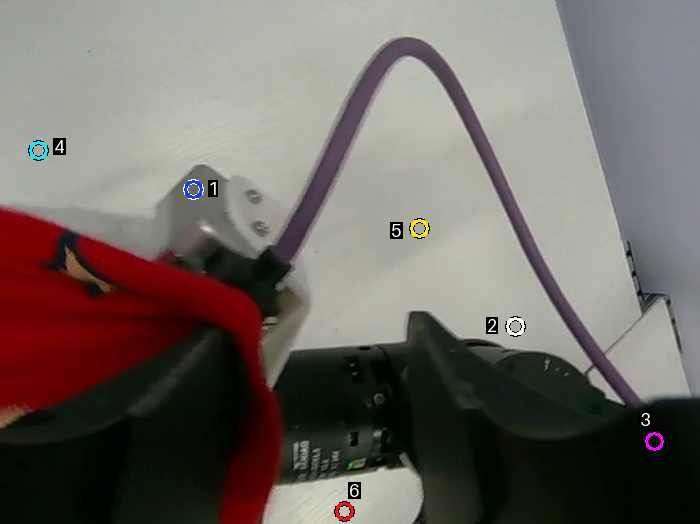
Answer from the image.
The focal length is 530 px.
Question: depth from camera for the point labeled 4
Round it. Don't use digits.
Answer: Thirty-two centimetres

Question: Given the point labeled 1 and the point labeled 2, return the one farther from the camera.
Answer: The point labeled 2

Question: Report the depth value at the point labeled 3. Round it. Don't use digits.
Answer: Three centimetres

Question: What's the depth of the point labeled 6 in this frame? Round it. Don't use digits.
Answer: Forty-five centimetres

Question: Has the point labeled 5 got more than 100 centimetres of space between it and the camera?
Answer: No

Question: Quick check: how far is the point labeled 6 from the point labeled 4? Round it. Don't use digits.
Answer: Thirty-six centimetres

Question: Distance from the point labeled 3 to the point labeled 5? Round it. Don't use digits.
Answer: Forty-five centimetres

